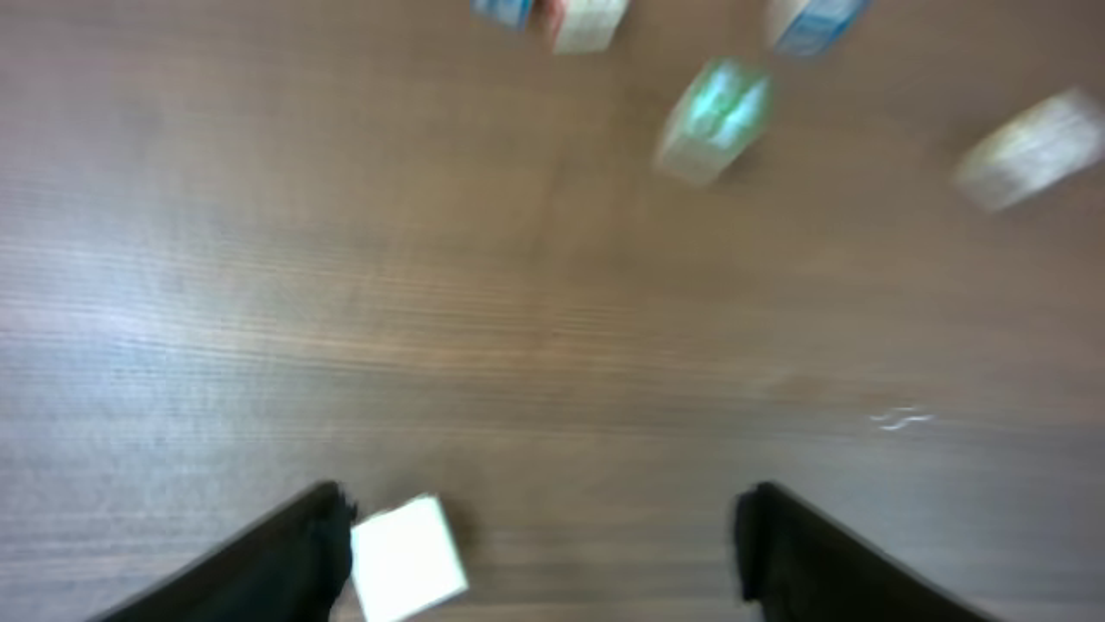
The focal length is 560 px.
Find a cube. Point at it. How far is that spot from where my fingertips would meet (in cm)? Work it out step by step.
Where the fingertips would meet: at (549, 510), depth ≈ 9.5 cm
Cube: at (719, 118), depth ≈ 24.6 cm
Ahead = object depth - fingertip depth = 24.6 - 9.5 = 15.1 cm
Right of the fingertips ≈ 7.3 cm
Down from the fingertips ≈ -11.9 cm
Straight-line distance = sqrt(ahead^2 + right^2 + down^2) = sqrt(15.1^2 + 7.3^2 + (-11.9)^2) = 20.6 cm
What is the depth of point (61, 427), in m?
0.191
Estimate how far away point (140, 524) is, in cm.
18.9
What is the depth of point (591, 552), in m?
0.216
